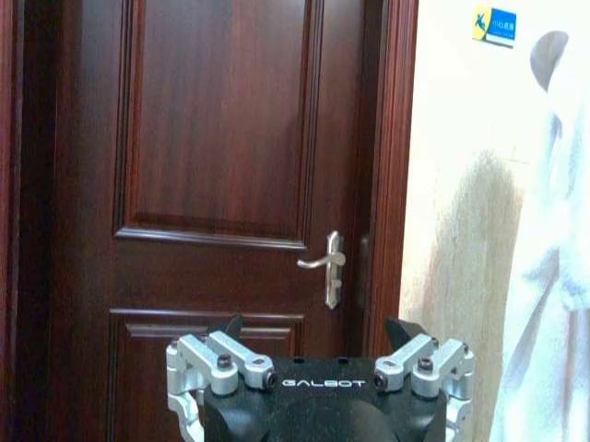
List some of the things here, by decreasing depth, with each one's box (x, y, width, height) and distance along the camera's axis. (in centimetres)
1. blue and yellow sign: [472, 6, 44, 41], 72.1 cm
2. brown wooden door: [48, 0, 316, 441], 69.5 cm

